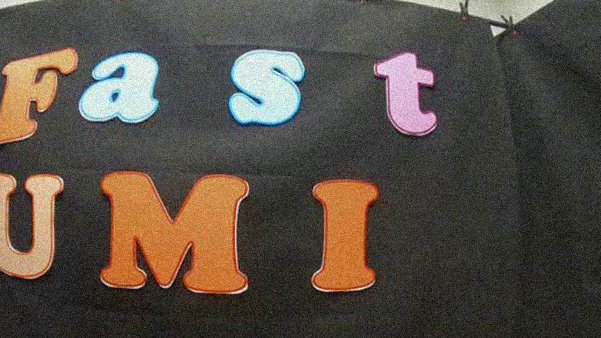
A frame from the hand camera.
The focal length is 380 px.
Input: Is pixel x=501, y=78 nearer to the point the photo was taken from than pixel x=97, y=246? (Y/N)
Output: N
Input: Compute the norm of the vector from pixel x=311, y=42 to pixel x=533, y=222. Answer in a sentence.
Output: The Euclidean distance from pixel x=311, y=42 to pixel x=533, y=222 measures 0.911 m.
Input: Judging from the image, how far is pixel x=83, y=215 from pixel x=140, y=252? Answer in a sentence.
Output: The distance of pixel x=83, y=215 from pixel x=140, y=252 is about 0.195 m.
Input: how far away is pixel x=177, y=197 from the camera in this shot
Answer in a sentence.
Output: Seen from the camera, pixel x=177, y=197 lies at a depth of 0.910 m.
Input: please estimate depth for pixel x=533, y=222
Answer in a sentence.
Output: The z-distance from the camera to pixel x=533, y=222 is 0.953 m.
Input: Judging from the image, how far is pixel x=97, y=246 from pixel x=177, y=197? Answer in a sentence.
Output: distance from pixel x=97, y=246 to pixel x=177, y=197 is roughly 0.265 m
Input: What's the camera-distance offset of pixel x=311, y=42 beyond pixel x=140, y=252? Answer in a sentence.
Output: Behind pixel x=140, y=252, at a greater camera distance, sits pixel x=311, y=42, by 0.212 m.
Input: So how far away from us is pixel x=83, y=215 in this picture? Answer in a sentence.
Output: The scene depth at pixel x=83, y=215 is 0.861 m.
